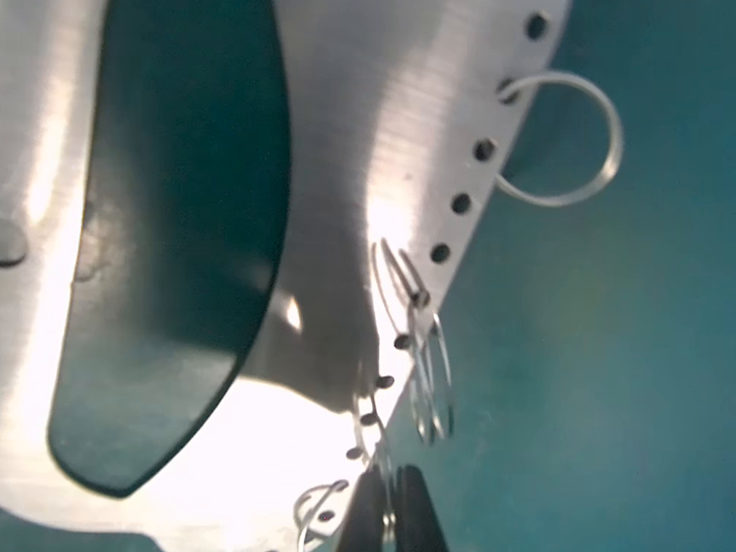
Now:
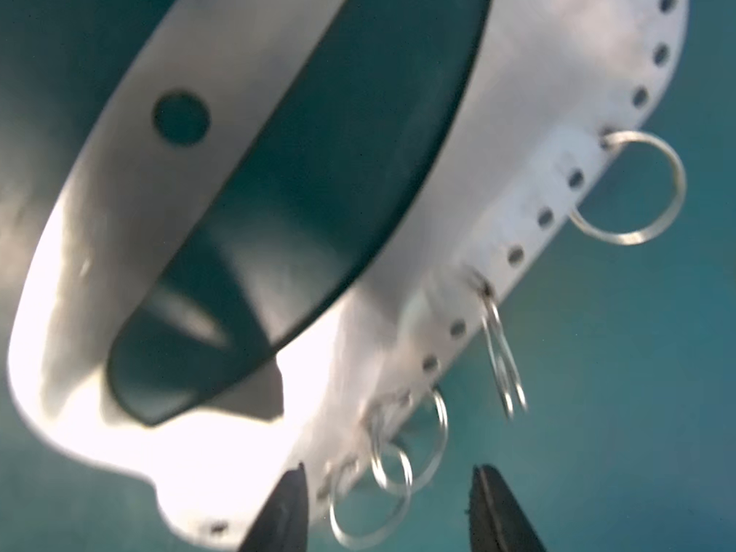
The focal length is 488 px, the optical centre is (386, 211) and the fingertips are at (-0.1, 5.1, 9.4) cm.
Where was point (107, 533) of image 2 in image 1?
out of view
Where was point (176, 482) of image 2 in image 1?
[173, 532]
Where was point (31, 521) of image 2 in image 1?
out of view
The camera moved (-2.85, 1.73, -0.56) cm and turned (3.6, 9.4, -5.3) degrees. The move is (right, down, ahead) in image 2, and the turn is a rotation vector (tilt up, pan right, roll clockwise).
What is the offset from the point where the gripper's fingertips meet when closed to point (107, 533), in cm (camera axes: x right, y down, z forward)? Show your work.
In image 1: out of view, so can't triangulate
Estimated depth ≈ 10.0 cm
Right of the camera ≈ -5.7 cm
Down from the camera ≈ 6.1 cm
From the fingertips = (right, down, depth) − fingertips = (-5.7, 6.1, 10.0) − (-0.1, 5.1, 9.4) = (-5.6, 1.0, 0.6) cm
If I closed now, would that point be between the fingertips? no
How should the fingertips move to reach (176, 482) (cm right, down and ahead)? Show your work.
In image 1: (173, 532)
Lens distortion: small
Corrected for the turn = (173, 532) rotated by (-3.6, -9.4, 5.3) degrees = (20, 585)
Disparity in x = 20 − 176 = -156 px
Pixels from centre = 20 − 386 = -366 px
Depth = (focal length × move right − pixels from centre × move ahead) / disparity = (488 × (-2.85) − (-366) × (-0.56)) / (-156) = (-1390.8 − 204.96) / (-156) = -1595.76 / (-156) = 10.2 cm
Right of the camera ≈ -4.4 cm
Down from the camera ≈ 5.2 cm
From the fingertips = (right, down, depth) − fingertips = (-4.4, 5.2, 10.2) − (-0.1, 5.1, 9.4) = (-4.3, 0.1, 0.8) cm
If I closed now, would that point be between the fingertips? maybe
